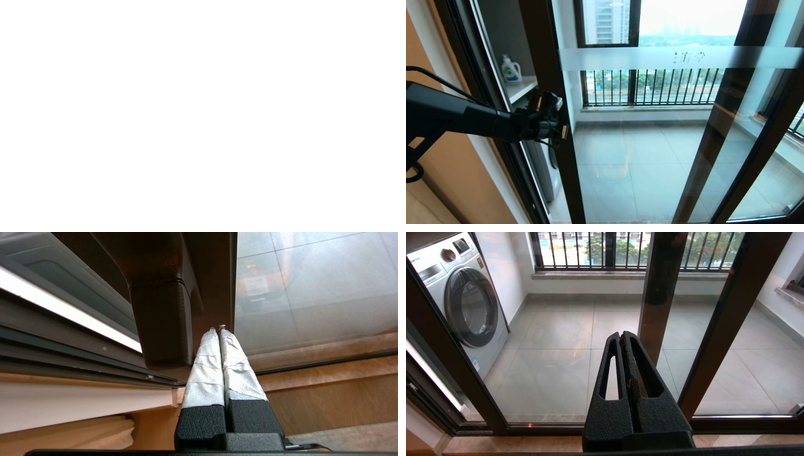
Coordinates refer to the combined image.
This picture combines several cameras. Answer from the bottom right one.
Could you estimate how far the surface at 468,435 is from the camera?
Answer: 46.6 inches
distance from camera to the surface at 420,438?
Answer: 38.6 inches
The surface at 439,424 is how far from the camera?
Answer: 42.1 inches
